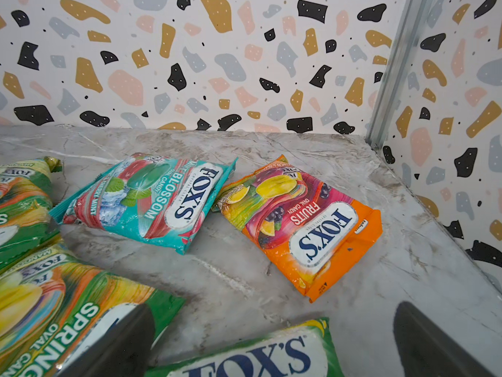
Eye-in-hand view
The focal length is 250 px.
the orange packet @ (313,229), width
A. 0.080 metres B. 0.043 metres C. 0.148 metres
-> C
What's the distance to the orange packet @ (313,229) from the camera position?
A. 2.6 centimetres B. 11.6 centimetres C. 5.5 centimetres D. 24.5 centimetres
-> D
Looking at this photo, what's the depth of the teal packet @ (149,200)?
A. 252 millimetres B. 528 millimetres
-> A
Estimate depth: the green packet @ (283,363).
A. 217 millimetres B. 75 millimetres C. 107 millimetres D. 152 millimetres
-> D
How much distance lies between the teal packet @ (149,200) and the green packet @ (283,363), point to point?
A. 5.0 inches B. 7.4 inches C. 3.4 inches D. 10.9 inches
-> B
